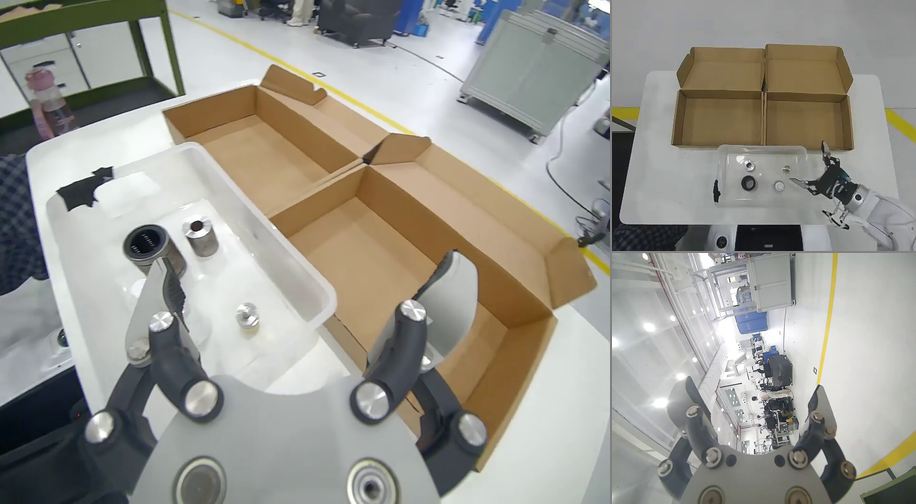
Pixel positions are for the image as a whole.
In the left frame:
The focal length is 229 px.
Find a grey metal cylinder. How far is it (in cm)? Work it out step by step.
Location: (200, 236)
Edges: (188, 242), (215, 233)
Size in the image = √((215 − 188)² + (242 − 233)²) = 28 px
Actual size ≈ 3.6 cm
Distance = focal length × actual size ÷ size in the image = 229 × 3.6 ÷ 28 = 29.4 cm
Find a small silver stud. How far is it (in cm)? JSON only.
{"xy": [247, 315], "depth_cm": 24.9}
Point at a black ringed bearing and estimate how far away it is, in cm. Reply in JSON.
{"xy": [142, 243], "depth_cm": 27.7}
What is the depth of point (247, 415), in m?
0.055
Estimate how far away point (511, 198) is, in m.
0.412
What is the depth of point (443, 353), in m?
0.083
